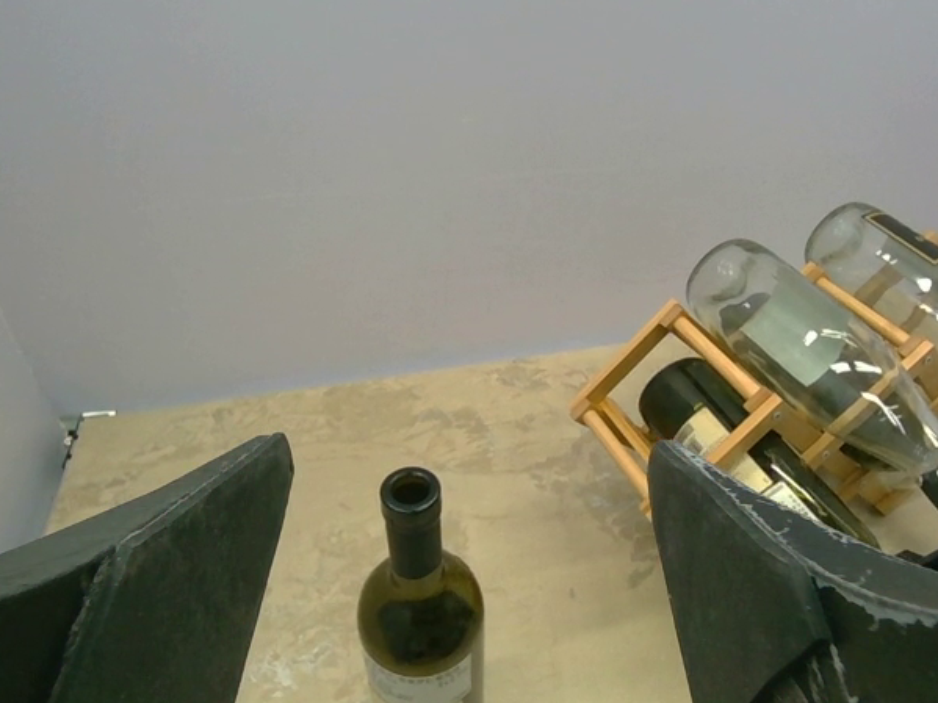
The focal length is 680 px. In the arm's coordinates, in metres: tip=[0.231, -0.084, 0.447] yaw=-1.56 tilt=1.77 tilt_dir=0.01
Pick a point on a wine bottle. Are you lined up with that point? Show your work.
Wine bottle: at (422, 598)
Going straight down, the gripper lands: below the image
Gap right in the image ≈ -0.033 m
Gap up in the image ≈ 0.104 m
Image right, in the arm's axes = (cos(yaw), sin(yaw)) = (cos(-1.56), sin(-1.56)) = (0.011, -1.000)
Image up, in the arm's axes = (-sin(yaw), cos(yaw)) = (1.000, 0.011)
Move = gap right × image right + gap up × image up = -0.033 × (0.011, -1.000) + 0.104 × (1.000, 0.011) = (0.104, 0.034) m
New position = tip + move = (0.231, -0.084) + (0.104, 0.034) = (0.335, -0.050) m
Distance to move = √(0.104² + 0.034²) = 0.109 m
Lined up (within 0.02 m)? 0.109 ≥ 0.02, so no
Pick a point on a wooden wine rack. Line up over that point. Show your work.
Wooden wine rack: at (628, 439)
Going straight down, the gripper lands: below the image
Gap right in the image ≈ 0.113 m
Gap up in the image ≈ 0.279 m
Image right, in the arm's axes = (cos(yaw), sin(yaw)) = (cos(-1.56), sin(-1.56)) = (0.011, -1.000)
Image up, in the arm's axes = (-sin(yaw), cos(yaw)) = (1.000, 0.011)
Move = gap right × image right + gap up × image up = 0.113 × (0.011, -1.000) + 0.279 × (1.000, 0.011) = (0.280, -0.110) m
New position = tip + move = (0.231, -0.084) + (0.280, -0.110) = (0.511, -0.194) m
Distance to move = √(0.280² + (-0.110)²) = 0.301 m
Lined up before the move (within 0.02 m)? 0.301 ≥ 0.02, so no
